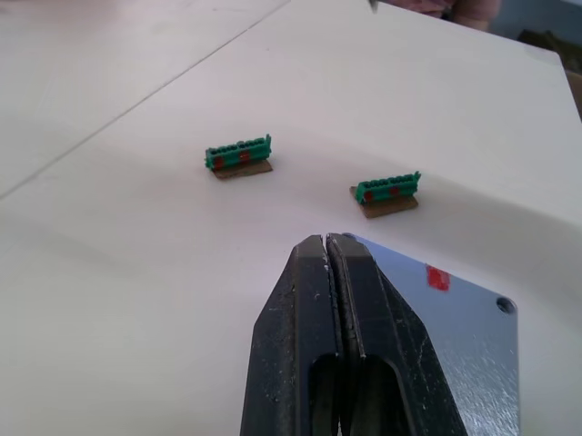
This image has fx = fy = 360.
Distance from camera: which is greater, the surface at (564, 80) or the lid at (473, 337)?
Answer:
The surface at (564, 80).
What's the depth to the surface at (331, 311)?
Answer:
64 mm.
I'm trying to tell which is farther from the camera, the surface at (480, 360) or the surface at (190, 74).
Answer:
The surface at (190, 74).
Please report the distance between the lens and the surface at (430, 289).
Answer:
138 mm.
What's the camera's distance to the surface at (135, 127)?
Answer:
266 mm.
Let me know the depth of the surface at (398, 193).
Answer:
243 mm.
